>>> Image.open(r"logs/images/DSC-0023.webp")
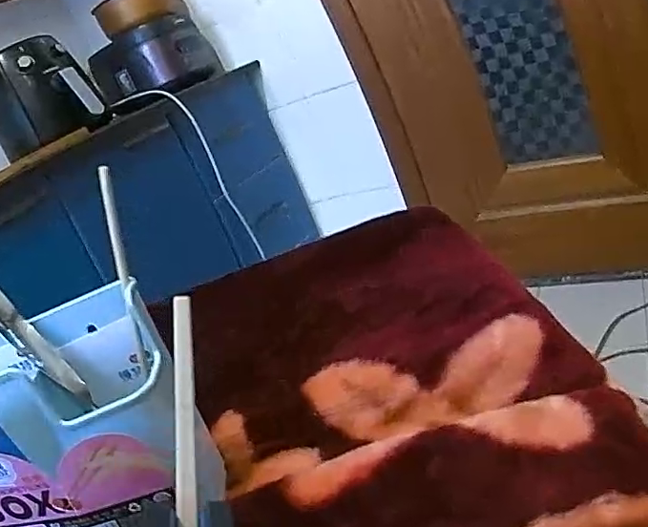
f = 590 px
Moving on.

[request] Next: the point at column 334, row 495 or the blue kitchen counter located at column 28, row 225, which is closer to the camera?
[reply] The point at column 334, row 495.
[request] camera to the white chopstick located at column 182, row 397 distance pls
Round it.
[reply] 13 cm.
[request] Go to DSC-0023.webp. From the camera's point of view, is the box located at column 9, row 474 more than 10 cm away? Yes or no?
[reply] Yes.
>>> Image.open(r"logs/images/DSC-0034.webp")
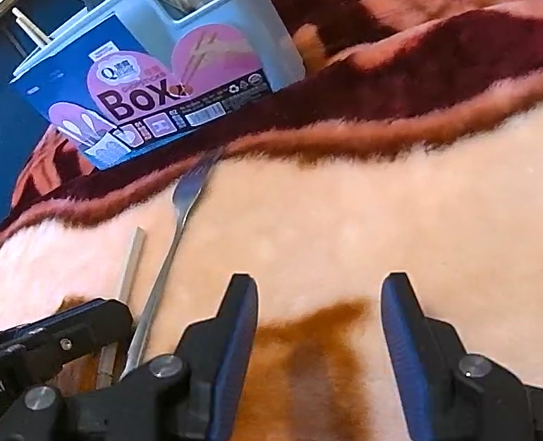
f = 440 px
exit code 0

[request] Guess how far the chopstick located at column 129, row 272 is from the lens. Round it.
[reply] 22 cm.
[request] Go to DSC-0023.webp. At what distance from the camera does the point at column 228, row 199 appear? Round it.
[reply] 141 cm.
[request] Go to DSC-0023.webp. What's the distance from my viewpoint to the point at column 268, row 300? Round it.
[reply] 48 cm.
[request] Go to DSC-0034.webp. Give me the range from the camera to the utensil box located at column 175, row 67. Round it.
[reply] 25 cm.
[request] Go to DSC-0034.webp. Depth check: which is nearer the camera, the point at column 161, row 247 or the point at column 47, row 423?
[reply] The point at column 47, row 423.
